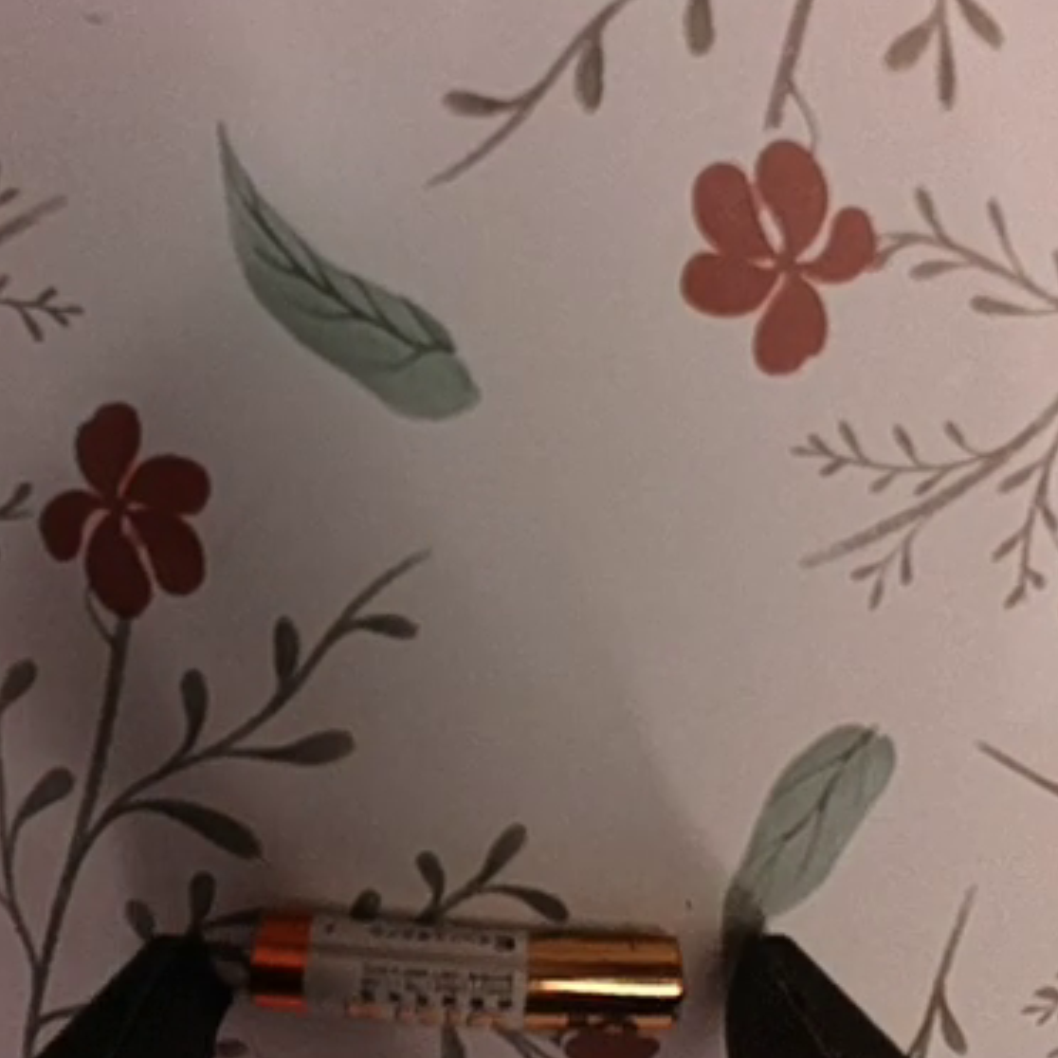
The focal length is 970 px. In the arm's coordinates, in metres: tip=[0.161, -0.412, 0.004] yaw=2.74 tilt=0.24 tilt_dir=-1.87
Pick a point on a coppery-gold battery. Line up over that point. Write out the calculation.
Coppery-gold battery: pixel (317, 962)
Where the gripper would land: (473, 993)
Offset right in the picture ≈ -0.016 m
Offset up in the picture ≈ 0.005 m
Picture right, in the arm's axes = (cos(yaw), sin(yaw)) = (cos(2.74), sin(2.74)) = (-0.920, 0.391)
Picture up, in the arm's axes = (-sin(yaw), cos(yaw)) = (-0.391, -0.920)
Move = offset right * picture right + offset up * picture up = -0.016 * (-0.920, 0.391) + 0.005 * (-0.391, -0.920) = (0.013, -0.011) m
Target = tip + move = (0.161, -0.412) + (0.013, -0.011) = (0.174, -0.423) m
Length of the move = sqrt(0.013^2 + (-0.011)^2) = 0.017 m
Lined up to begin with (within 0.02 m)? 0.017 < 0.02, so yes
